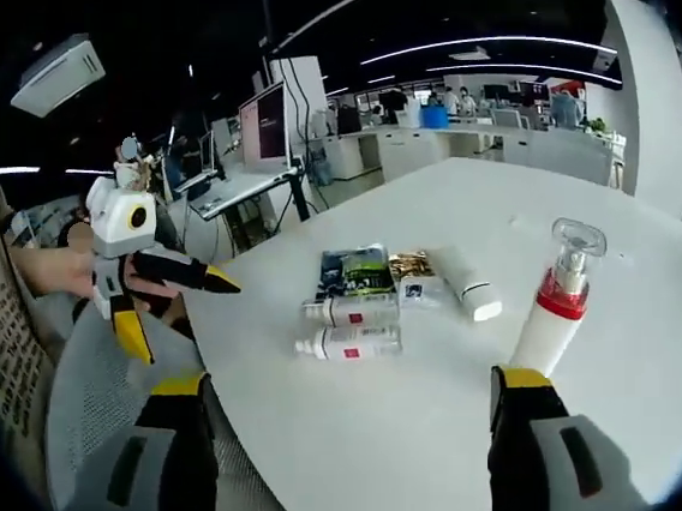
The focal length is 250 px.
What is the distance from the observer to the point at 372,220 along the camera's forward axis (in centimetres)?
57.0

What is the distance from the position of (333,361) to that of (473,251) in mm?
290

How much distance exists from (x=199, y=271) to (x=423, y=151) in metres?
2.675

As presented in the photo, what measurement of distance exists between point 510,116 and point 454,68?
2827 millimetres

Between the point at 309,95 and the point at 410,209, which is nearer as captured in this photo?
the point at 410,209

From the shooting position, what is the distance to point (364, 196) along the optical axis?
739 mm

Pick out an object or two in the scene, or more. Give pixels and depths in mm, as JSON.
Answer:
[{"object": "white tube", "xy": [471, 294], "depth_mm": 266}, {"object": "white table", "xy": [364, 455], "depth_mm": 165}]

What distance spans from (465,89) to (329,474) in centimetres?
587.7

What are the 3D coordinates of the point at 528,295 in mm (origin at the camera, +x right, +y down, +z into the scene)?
(251, 53, 267)

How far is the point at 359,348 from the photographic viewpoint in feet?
0.817

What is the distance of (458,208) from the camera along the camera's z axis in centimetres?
54.0

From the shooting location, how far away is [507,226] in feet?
1.407

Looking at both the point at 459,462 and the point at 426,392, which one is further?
the point at 426,392

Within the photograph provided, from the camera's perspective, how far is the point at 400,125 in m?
2.693

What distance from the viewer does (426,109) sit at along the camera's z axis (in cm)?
237.3

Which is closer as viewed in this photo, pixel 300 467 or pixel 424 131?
pixel 300 467

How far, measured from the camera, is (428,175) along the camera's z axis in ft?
2.659

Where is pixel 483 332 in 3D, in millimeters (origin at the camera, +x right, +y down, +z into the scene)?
(161, 88, 245)
